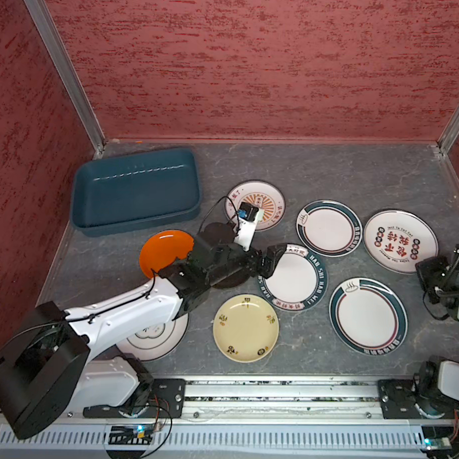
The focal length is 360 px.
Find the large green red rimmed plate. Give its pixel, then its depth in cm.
(368, 315), 87.9 cm
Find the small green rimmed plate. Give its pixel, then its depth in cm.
(327, 228), 102.8 cm
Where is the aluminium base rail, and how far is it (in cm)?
(237, 400), 76.4 cm
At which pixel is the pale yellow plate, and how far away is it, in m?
(246, 327), 0.847 m
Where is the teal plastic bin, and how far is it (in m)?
(114, 195), 1.085 m
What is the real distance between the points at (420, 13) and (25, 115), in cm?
102.9
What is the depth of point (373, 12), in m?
0.928
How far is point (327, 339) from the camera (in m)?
0.837
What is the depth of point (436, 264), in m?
0.841
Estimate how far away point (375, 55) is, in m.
1.027
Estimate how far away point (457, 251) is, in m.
0.746
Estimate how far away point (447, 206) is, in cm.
109.1
